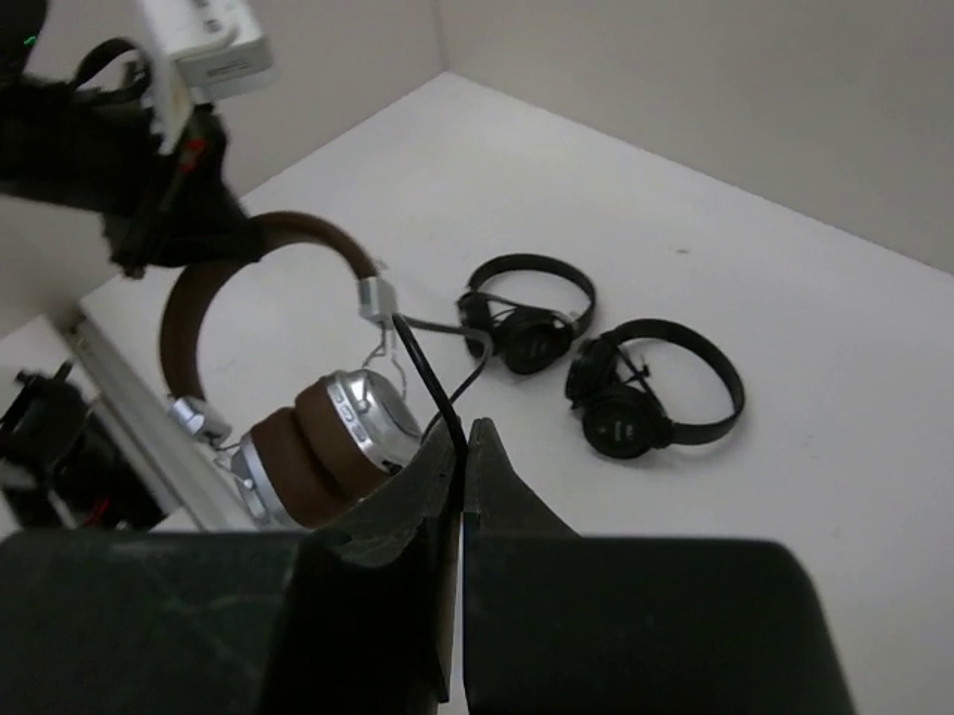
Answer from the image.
- Listing the headphones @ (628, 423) and the brown headband by position from left to right, someone accidentally reversed the order. Which ended up first, the headphones or the brown headband?
- the headphones
- If I exchange the positions of the headphones and the brown headband, which way does the headphones travel in this photo, right or left?
- left
